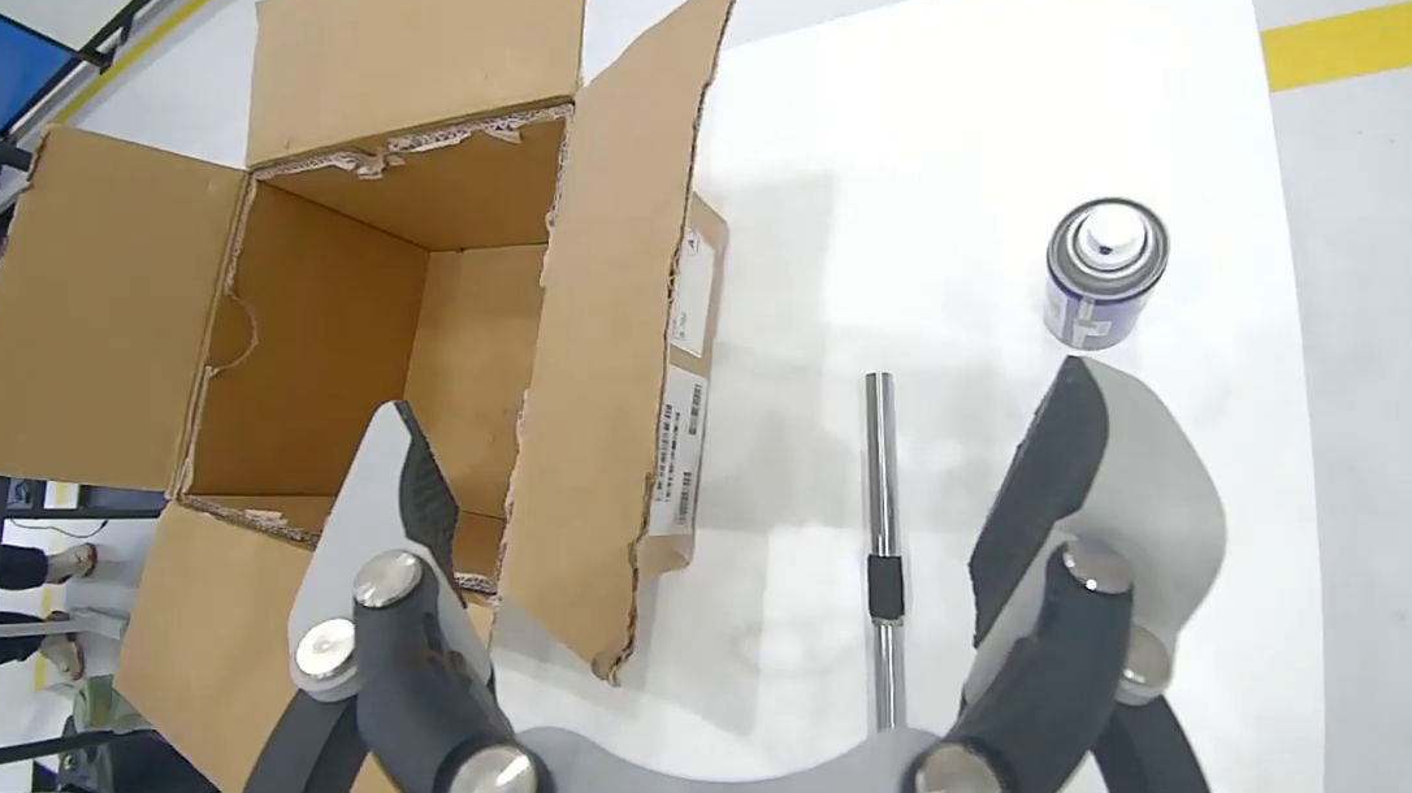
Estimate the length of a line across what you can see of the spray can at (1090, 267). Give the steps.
Actual span ≈ 4.4 cm
Opposite edges: (1048, 244), (1147, 299)
Span in the image = √((1147 - 1048)² + (299 - 244)²) = 113 px
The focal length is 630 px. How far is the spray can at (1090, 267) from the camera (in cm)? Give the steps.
Depth = focal length · actual span / span in the image = 630 · 4.4 / 113 = 24.5 cm
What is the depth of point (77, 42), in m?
2.651
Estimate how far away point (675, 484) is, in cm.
39.2
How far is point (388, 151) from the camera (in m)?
0.368
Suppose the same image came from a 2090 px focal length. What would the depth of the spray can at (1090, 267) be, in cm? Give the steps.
Depth = focal length · actual span / span in the image = 2090 · 4.4 / 113 = 81.4 cm
